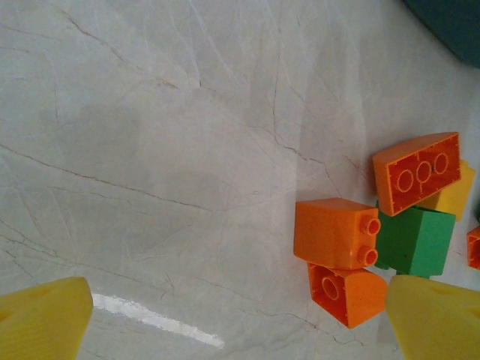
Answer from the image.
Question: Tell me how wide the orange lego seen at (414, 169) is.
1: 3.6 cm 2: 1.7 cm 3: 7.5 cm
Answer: 1

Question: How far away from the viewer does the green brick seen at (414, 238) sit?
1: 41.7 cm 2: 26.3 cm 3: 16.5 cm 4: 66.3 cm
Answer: 3

